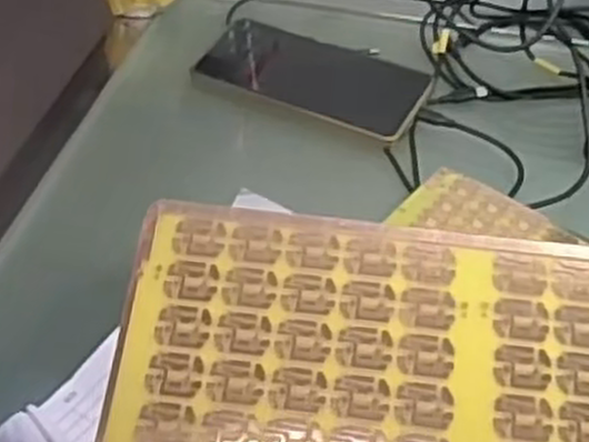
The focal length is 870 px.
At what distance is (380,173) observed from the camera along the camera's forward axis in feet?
1.92

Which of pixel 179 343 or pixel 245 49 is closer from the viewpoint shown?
pixel 179 343

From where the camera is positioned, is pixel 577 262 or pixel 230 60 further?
pixel 230 60

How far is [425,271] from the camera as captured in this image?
1.027 ft

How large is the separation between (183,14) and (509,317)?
17.59 inches

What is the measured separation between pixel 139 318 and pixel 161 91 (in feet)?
1.30

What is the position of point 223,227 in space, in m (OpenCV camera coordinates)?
(-0.026, 0.002, 0.320)

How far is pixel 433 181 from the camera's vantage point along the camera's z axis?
0.53 metres

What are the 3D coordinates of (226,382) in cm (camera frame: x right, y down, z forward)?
(-2.3, 5.4, 29.4)

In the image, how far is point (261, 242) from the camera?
0.32 meters

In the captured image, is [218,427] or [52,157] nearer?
[218,427]

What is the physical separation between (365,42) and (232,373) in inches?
15.38

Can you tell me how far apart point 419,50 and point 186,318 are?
0.39m

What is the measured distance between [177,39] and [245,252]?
1.293 feet

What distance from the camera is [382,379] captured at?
0.971 ft

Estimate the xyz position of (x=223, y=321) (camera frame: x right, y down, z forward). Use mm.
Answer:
(-25, 35, 304)

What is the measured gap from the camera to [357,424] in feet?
0.95

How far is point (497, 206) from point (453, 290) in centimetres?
21.6

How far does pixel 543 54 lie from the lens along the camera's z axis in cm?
63.1

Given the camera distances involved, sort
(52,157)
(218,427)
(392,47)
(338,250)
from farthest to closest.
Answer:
(392,47)
(52,157)
(338,250)
(218,427)

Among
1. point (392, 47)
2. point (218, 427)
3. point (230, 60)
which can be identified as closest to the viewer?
point (218, 427)

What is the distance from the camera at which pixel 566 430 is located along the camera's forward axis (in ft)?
0.95

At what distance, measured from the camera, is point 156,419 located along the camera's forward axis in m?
0.29
